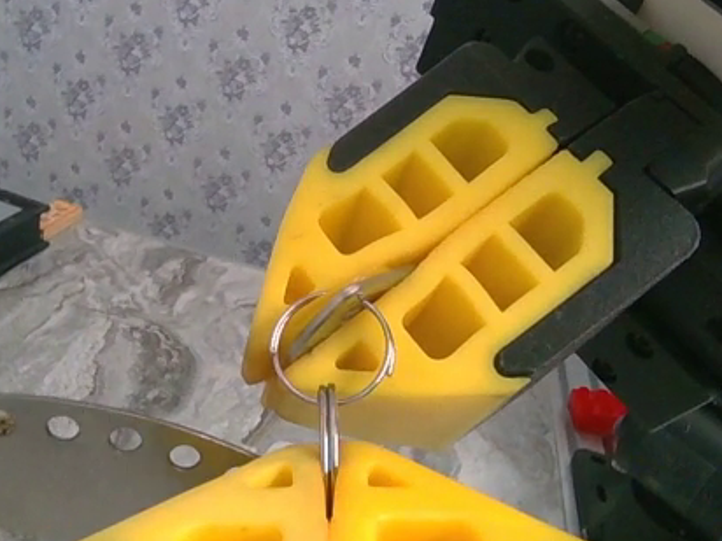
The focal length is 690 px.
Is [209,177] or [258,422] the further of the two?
[209,177]

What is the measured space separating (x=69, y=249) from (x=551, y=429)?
0.463 metres

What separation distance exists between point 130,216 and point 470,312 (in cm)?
73.5

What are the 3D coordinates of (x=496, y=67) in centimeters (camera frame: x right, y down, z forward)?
(2.4, -3.6, 12.3)

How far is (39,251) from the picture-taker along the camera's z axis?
62.8 cm

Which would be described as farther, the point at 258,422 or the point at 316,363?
the point at 258,422

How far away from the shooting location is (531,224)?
0.118 metres

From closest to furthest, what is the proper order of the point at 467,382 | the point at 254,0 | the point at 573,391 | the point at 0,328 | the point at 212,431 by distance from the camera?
the point at 467,382 < the point at 212,431 < the point at 0,328 < the point at 573,391 < the point at 254,0

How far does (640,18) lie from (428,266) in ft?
0.243

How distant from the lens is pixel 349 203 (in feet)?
0.388

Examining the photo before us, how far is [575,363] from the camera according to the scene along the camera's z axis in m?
0.675

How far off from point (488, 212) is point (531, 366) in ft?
0.084

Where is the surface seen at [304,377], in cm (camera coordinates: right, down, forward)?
(-0.9, 1.7, 10.8)

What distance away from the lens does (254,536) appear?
0.237 ft

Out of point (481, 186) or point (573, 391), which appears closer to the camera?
point (481, 186)

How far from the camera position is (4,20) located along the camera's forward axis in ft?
2.295

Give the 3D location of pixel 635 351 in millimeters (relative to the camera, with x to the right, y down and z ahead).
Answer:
(59, 17, 154)

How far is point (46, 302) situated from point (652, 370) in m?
0.530

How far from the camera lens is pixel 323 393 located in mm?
104

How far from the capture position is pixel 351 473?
8.2 cm

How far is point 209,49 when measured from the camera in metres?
0.682

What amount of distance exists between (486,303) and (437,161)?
0.026 meters

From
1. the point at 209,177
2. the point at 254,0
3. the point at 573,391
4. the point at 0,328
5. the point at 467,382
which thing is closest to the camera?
the point at 467,382
